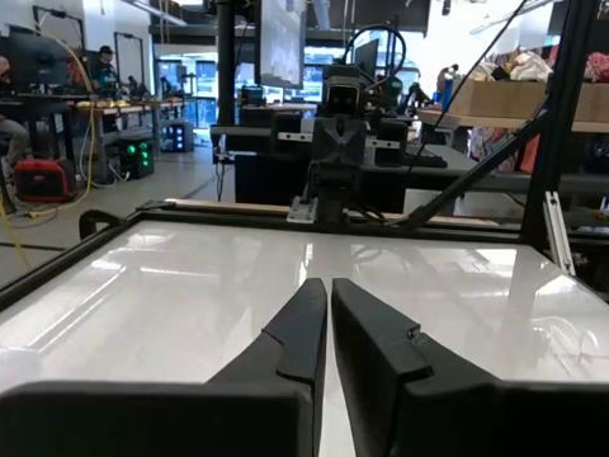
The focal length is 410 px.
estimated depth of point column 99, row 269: 0.6 m
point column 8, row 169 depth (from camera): 3.5 m
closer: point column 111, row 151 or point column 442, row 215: Point column 442, row 215
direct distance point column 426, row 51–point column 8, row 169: 4.2 m
